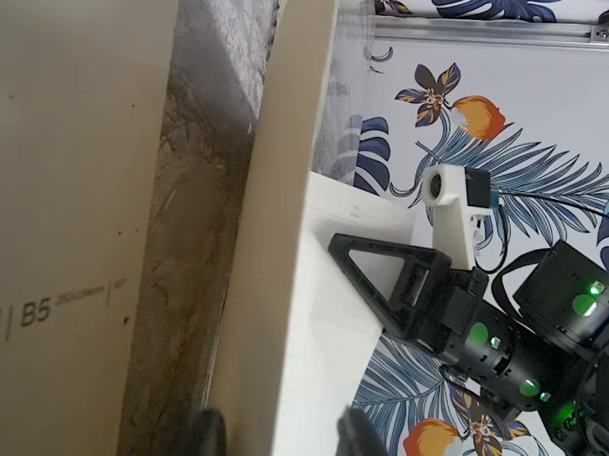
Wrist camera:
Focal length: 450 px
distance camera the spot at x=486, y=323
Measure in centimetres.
I'd say 37.5cm.

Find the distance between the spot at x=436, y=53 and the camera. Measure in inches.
Looks like 31.8in.

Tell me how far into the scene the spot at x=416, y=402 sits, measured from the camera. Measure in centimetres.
The camera is 77.1cm from the spot at x=416, y=402.

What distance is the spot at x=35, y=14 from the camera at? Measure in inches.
3.8in from the camera.

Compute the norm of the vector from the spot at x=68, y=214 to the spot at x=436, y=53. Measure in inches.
32.0in or so.

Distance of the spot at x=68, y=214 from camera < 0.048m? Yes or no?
No.

